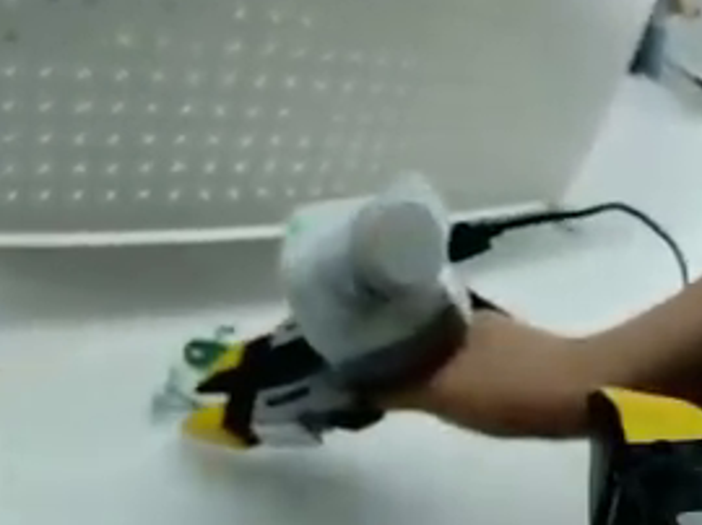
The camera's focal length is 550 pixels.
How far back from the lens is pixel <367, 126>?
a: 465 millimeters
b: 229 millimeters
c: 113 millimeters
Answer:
a: 465 millimeters
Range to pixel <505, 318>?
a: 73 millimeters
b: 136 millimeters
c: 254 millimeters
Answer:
c: 254 millimeters
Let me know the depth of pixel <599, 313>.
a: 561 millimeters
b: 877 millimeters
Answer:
a: 561 millimeters
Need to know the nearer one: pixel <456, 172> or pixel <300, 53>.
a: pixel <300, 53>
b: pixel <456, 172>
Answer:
a: pixel <300, 53>
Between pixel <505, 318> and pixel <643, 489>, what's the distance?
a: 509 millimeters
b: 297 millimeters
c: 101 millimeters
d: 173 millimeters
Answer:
d: 173 millimeters
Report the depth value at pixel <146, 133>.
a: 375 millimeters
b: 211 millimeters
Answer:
a: 375 millimeters
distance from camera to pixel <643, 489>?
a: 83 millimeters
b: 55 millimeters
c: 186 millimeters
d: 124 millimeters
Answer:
a: 83 millimeters
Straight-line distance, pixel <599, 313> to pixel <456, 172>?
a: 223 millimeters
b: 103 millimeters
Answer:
a: 223 millimeters
